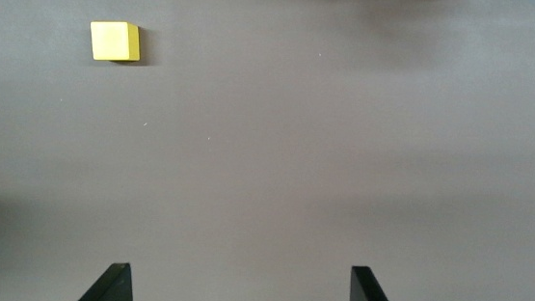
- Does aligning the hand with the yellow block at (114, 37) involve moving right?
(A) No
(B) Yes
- A
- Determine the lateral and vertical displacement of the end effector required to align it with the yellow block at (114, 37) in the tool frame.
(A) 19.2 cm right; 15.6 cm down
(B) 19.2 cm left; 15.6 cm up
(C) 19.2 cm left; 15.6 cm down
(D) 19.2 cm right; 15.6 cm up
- B
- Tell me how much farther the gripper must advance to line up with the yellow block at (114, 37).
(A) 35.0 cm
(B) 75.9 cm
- A
